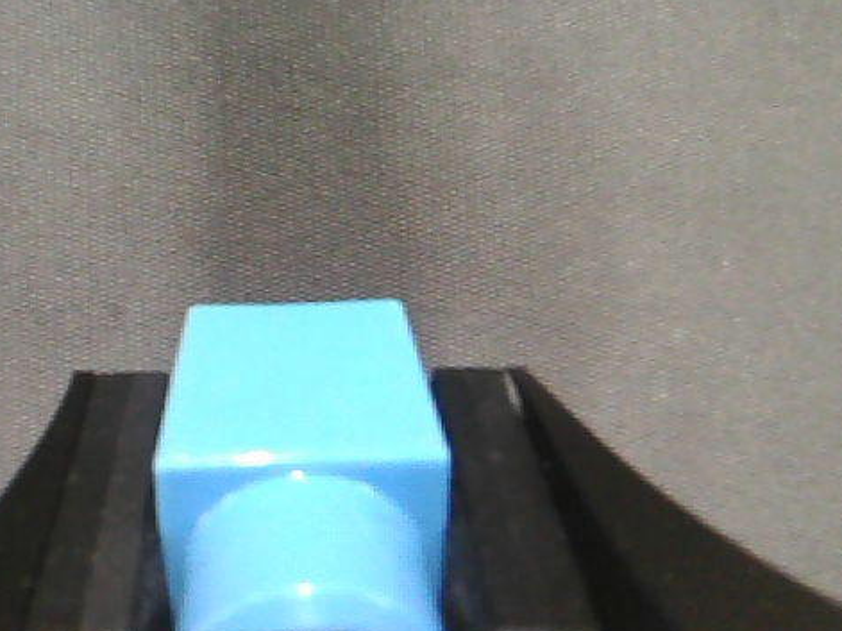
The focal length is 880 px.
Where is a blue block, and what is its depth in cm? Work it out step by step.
Location: (303, 463)
Edges: (156, 478), (449, 478)
Size in pixels = 449 - 156 = 293 px
Actual size ≈ 2.7 cm
Depth = focal length · actual size / size in pixels = 880 · 2.7 / 293 = 8.1 cm
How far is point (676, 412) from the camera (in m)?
0.240
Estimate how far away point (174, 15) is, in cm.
24.2
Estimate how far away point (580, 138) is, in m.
0.243
